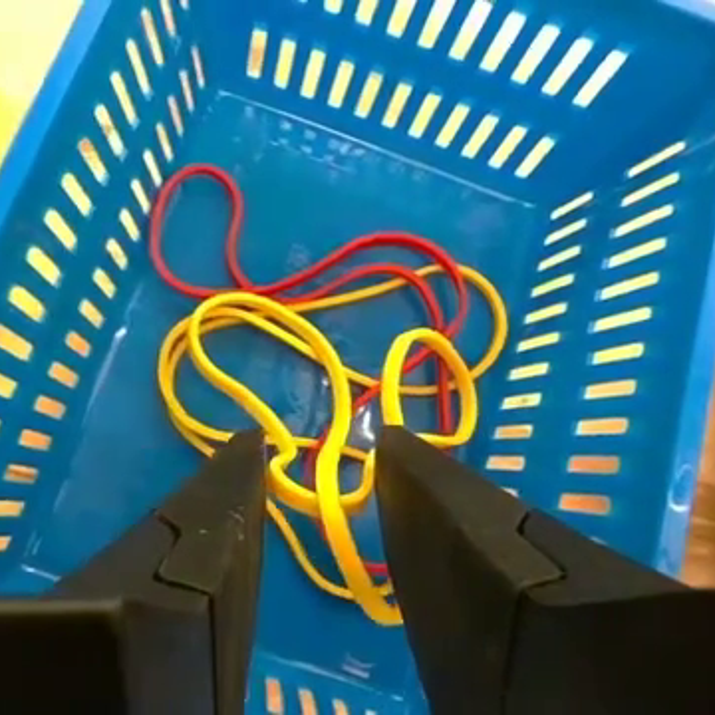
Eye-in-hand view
What lateral and vertical jog brings the TCP onto the line toward the blue basket located at x=475, y=219?
Right 4.0 centimeters / up 3.1 centimeters
Tell me how much farther the gripper must advance to line up with the blue basket located at x=475, y=219.
6.8 centimeters
